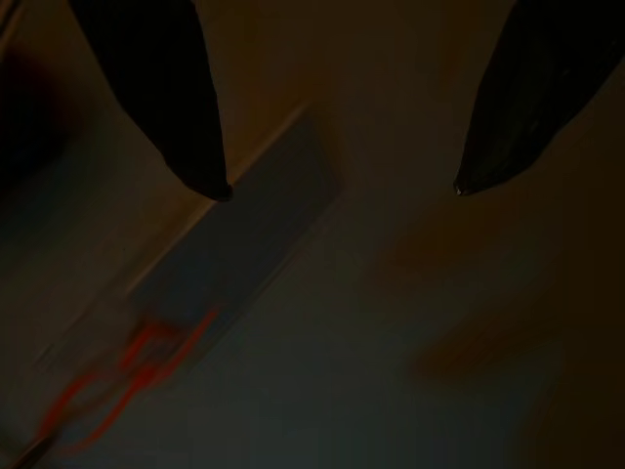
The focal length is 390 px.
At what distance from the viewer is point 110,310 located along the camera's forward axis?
0.145 m

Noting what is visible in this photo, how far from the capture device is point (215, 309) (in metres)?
0.154

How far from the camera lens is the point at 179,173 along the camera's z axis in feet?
0.299

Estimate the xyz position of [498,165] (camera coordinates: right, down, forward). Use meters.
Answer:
(0.042, -0.017, 0.087)

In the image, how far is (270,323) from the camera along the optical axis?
16.1cm

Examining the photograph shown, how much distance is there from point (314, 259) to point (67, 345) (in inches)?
3.94

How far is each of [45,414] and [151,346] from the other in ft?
0.150

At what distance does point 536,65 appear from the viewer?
6.9 cm

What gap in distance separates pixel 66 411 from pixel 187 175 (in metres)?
0.115

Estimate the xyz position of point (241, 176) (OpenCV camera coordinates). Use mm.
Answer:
(-28, -25, 152)

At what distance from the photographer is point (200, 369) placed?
0.154 meters

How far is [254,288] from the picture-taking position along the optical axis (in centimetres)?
15.8

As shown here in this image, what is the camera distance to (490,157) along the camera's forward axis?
0.088m

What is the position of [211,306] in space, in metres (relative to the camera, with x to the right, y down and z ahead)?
(-0.041, 0.026, 0.154)

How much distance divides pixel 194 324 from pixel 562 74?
0.456 feet

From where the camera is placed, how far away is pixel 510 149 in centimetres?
8.1
